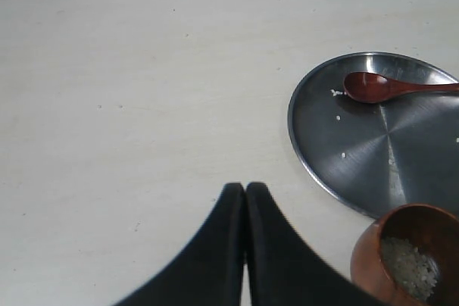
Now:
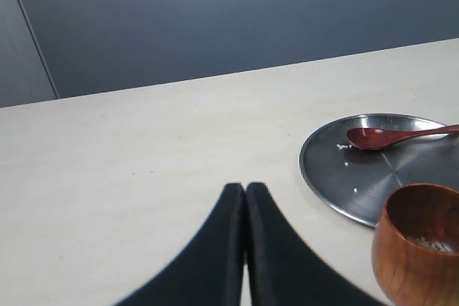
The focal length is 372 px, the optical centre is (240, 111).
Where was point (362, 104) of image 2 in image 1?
[366, 29]
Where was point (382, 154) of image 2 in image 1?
[378, 108]
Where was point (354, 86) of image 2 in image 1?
[361, 0]
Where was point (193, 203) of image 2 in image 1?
[167, 155]
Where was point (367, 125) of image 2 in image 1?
[370, 68]
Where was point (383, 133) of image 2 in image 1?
[385, 83]
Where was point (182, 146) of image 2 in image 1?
[155, 72]
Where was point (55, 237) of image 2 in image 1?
[15, 187]
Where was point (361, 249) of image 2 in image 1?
[340, 230]
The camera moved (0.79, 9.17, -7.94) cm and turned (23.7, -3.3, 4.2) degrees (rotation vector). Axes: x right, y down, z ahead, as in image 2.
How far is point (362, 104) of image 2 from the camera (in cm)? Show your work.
Same point in image 1: (366, 29)
Lens distortion: small
Corrected for the turn = (366, 29) rotated by (-23.7, 3.3, -4.2) degrees = (389, 175)
Shift in y = 175 - 104 = 71 px
Pixels from centre = 175 - 111 = 64 px
Depth = (focal length · move down - pixels from centre · move ahead) / shift = (372 · 9.17 - 64 · (-7.94)) / 71 = (3411.24 - (-508.16)) / 71 = 3919.4 / 71 = 55.2 cm
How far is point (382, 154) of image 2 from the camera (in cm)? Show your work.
Same point in image 1: (378, 108)
Lens distortion: small
Corrected for the turn = (378, 108) rotated by (-23.7, 3.3, -4.2) degrees = (421, 260)
Shift in y = 260 - 154 = 106 px
Pixels from centre = 260 - 111 = 149 px
Depth = (focal length · move down - pixels from centre · move ahead) / shift = (372 · 9.17 - 149 · (-7.94)) / 106 = (3411.24 - (-1183.06)) / 106 = 4594.3 / 106 = 43.3 cm
